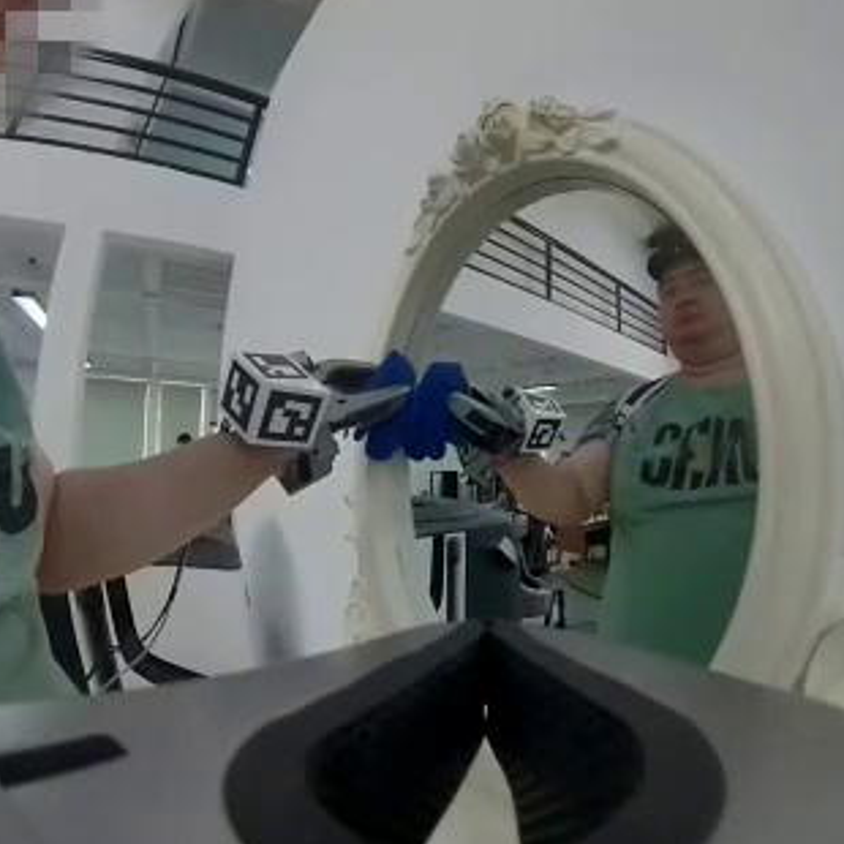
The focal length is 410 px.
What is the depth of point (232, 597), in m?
0.768
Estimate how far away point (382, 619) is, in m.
0.517
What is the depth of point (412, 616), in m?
0.498
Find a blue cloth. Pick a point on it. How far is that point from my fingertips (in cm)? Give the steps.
Where the fingertips would meet: at (460, 613), depth: about 10.7 cm
Blue cloth: at (420, 428), depth: about 50.6 cm
Forward = object depth - fingertip depth = 50.6 - 10.7 = 39.9 cm
Right of the fingertips: about -7.4 cm
Down from the fingertips: about -4.2 cm
Total distance = sqrt(forward^2 + right^2 + down^2) = sqrt(39.9^2 + (-7.4)^2 + (-4.2)^2) = 40.8 cm
